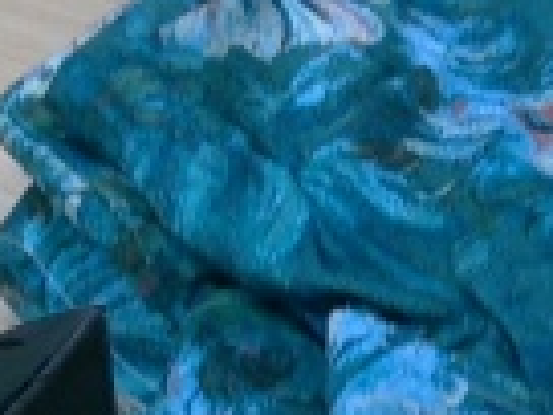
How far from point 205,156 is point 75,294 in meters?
0.046

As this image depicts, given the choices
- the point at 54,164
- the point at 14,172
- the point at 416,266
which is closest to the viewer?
the point at 416,266

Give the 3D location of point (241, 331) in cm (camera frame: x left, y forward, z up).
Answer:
(0.7, 20.0, -2.8)

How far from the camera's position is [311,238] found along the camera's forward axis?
187 millimetres

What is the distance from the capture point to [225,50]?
245 millimetres

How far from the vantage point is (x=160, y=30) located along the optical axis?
237mm

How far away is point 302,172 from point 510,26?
0.319 ft

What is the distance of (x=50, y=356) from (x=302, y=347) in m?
0.119

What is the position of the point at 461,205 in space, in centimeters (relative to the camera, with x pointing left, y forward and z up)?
(-4.6, 21.7, 0.0)

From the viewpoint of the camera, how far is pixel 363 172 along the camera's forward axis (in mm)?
224

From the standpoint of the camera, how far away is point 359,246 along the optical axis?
8.00 inches

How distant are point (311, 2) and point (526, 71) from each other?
6.8 cm

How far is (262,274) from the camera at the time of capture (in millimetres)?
184

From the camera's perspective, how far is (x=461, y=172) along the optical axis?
0.744 feet

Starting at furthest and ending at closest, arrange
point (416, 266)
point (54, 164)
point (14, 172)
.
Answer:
point (14, 172) → point (54, 164) → point (416, 266)

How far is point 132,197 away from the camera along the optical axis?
0.210 m

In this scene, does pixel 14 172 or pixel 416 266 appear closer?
pixel 416 266

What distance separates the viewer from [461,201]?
21.8cm

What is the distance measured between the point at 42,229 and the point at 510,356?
4.72 inches

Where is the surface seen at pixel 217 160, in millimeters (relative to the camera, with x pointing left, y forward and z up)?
(12, 205, 10)

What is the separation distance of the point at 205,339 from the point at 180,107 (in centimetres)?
5.7

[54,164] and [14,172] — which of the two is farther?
[14,172]
